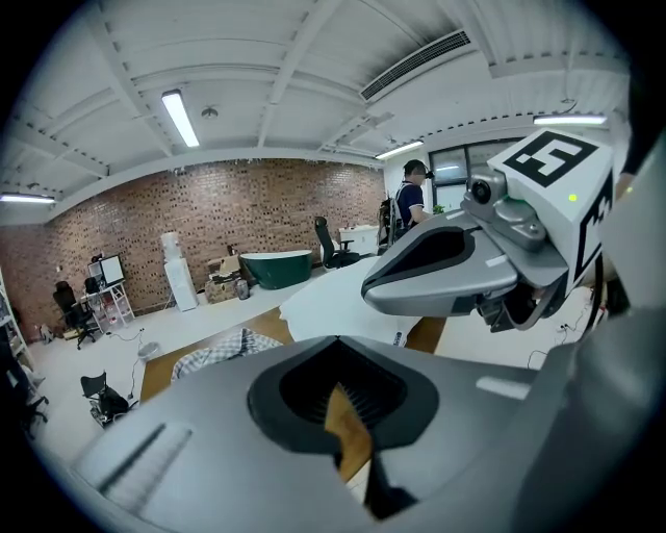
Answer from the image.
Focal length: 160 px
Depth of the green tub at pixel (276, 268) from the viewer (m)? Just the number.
2.552
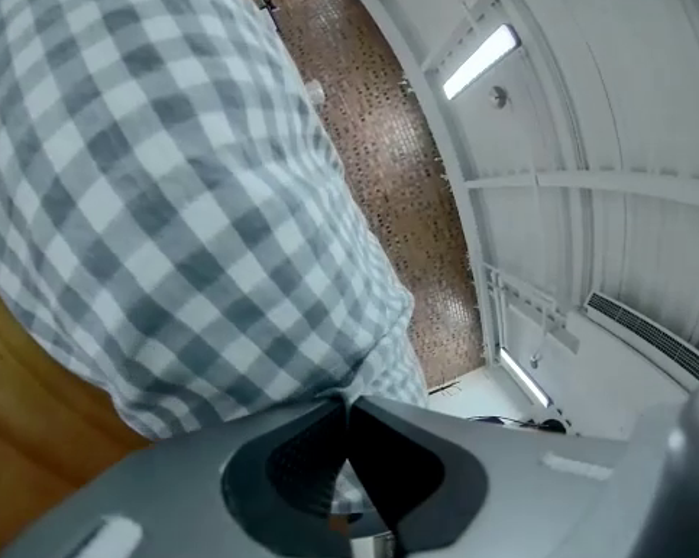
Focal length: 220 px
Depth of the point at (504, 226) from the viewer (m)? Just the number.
2.539
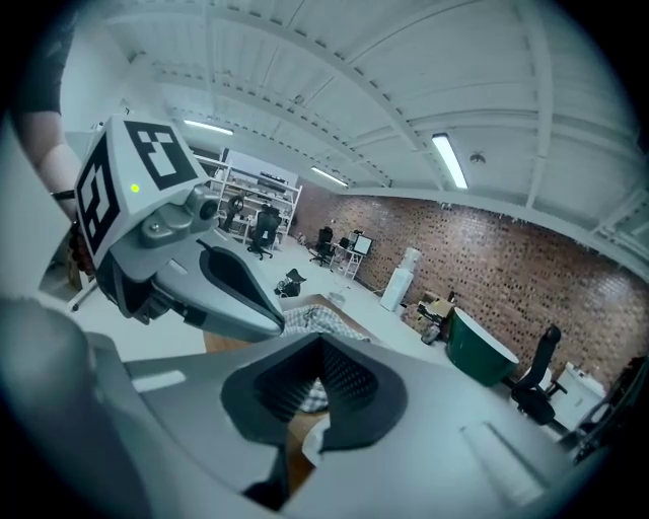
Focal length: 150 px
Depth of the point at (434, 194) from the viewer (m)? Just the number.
2.750
